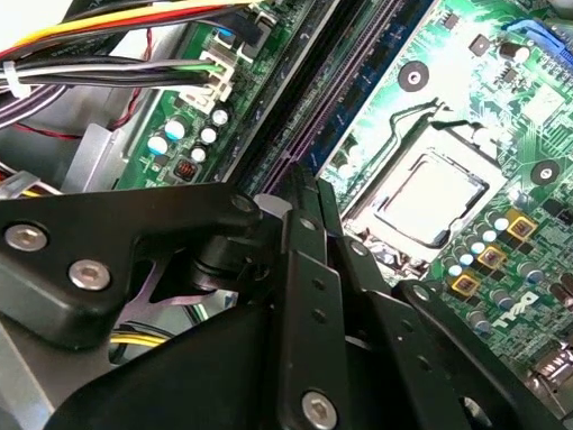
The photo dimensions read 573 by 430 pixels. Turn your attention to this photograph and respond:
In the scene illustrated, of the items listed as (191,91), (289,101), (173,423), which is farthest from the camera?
(289,101)

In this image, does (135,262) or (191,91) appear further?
(191,91)

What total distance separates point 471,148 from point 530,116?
2.7 centimetres

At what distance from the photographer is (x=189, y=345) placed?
0.240 feet

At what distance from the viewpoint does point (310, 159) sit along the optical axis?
184 mm

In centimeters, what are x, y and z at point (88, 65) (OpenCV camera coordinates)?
(-5.5, -4.1, 12.0)

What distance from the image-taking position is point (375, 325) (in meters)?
0.094

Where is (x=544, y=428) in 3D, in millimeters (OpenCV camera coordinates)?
(49, 41, 85)

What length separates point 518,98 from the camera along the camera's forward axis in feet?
0.594

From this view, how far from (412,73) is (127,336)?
16.3 centimetres

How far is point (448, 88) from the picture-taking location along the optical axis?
178mm

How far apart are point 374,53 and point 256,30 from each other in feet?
0.166

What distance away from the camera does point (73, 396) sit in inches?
2.31

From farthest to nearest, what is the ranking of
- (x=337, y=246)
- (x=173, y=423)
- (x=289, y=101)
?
(x=289, y=101) → (x=337, y=246) → (x=173, y=423)

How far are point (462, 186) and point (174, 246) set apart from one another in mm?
140

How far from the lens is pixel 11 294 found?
6.6 cm

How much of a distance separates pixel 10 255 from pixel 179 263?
47 millimetres

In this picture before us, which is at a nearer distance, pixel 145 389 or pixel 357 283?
pixel 145 389

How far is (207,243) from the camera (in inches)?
4.19

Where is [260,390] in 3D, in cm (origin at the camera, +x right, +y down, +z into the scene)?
(-0.4, 2.8, 7.0)

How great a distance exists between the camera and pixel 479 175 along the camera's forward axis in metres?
0.191

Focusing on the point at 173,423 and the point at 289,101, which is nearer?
the point at 173,423
